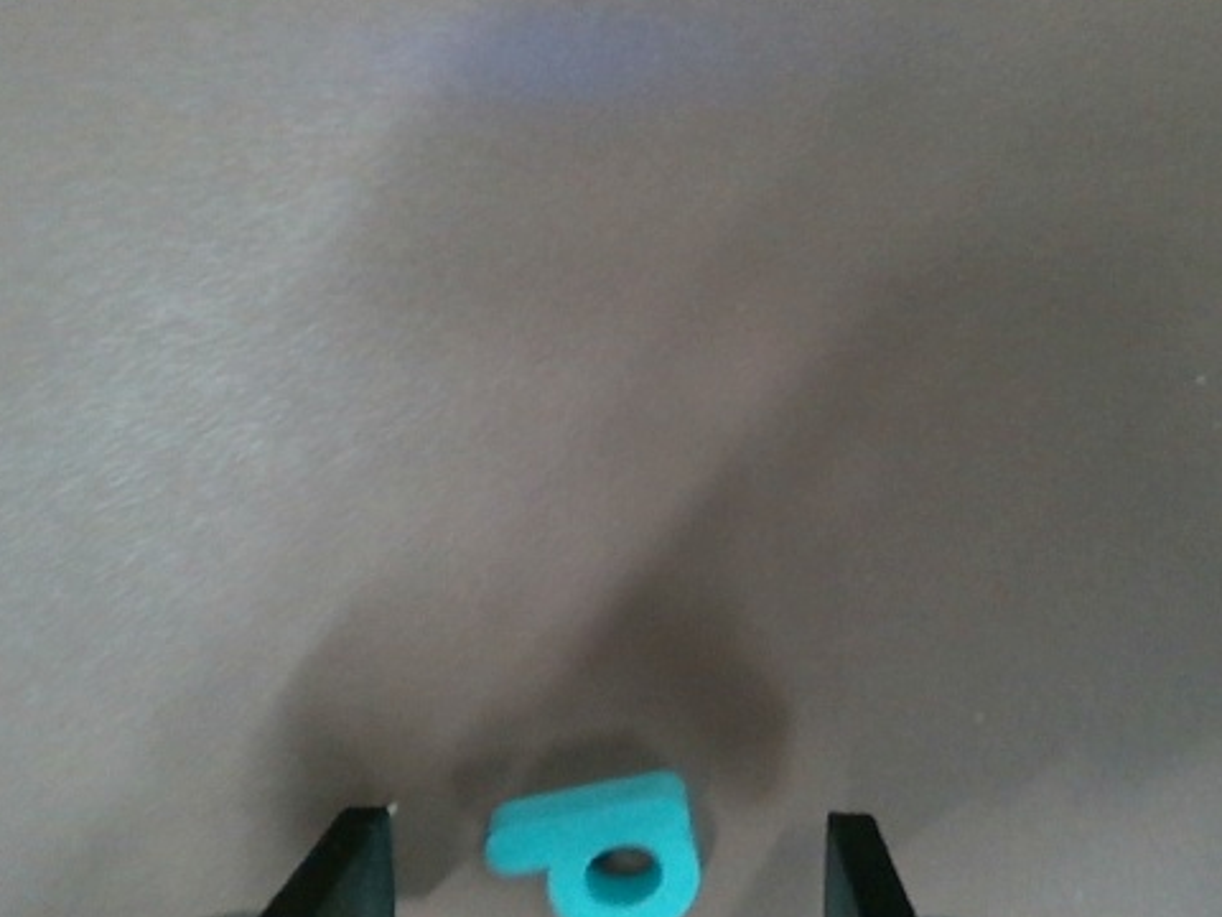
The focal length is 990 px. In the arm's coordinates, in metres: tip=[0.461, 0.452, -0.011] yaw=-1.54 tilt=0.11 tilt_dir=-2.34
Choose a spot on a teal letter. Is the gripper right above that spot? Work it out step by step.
Teal letter: pixel (599, 857)
Where the gripper would land: (616, 854)
Gap right in the image ≈ -0.003 m
Gap up in the image ≈ 0.004 m
Image right, in the arm's axes = (cos(yaw), sin(yaw)) = (cos(-1.54), sin(-1.54)) = (0.031, -1.000)
Image up, in the arm's axes = (-sin(yaw), cos(yaw)) = (1.000, 0.031)
Move = gap right · image right + gap up · image up = -0.003 · (0.031, -1.000) + 0.004 · (1.000, 0.031) = (0.004, 0.003) m
Target = tip + move = (0.461, 0.452) + (0.004, 0.003) = (0.465, 0.455) m
Length of the move = √(0.004² + 0.003²) = 0.005 m
Lined up (within 0.02 m)? 0.005 < 0.02, so yes
